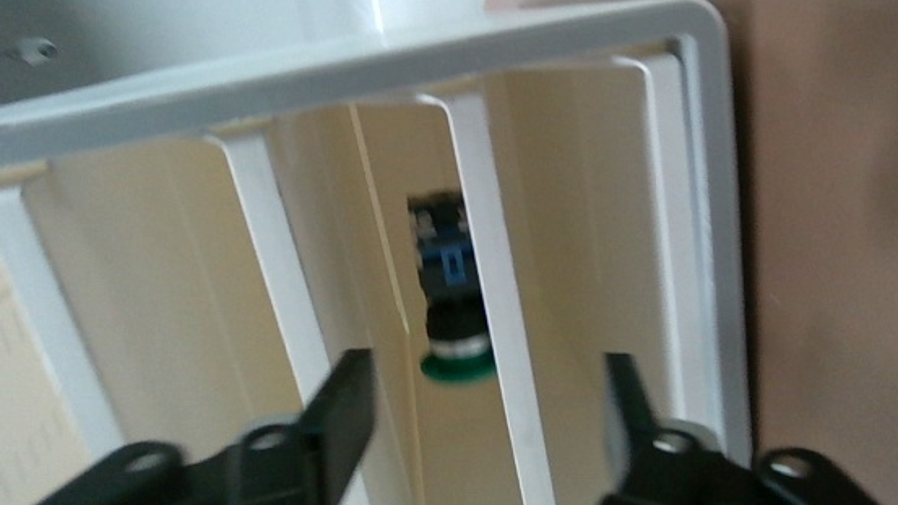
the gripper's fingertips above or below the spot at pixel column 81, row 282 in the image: Below.
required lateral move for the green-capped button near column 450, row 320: Left.
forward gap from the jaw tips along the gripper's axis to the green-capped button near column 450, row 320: 85mm.
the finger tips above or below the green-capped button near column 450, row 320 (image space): Below.
